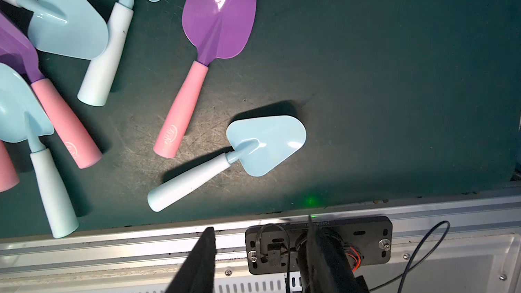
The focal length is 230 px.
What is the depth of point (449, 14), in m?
0.253
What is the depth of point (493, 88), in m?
0.276
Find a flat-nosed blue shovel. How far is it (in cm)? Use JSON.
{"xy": [264, 138], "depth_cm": 27.2}
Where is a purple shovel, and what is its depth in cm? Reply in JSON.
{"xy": [221, 2], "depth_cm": 23.8}
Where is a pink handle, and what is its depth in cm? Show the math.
Position in the image: (168, 143)
Edges: (162, 156), (201, 64)
Apparent size = √((201 - 162)² + (156 - 64)²) = 100 px
Real size ≈ 10.1 cm
Depth = focal length × real size / apparent size = 230 × 10.1 / 100 = 23.2 cm
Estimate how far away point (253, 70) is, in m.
0.266
